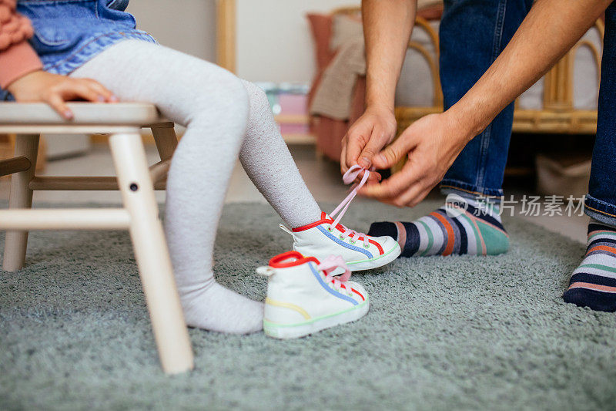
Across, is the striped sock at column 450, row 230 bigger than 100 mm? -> no
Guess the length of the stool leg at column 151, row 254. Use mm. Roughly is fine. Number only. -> 248
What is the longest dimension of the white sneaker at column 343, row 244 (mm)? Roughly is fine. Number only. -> 164
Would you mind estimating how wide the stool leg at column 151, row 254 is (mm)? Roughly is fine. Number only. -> 34
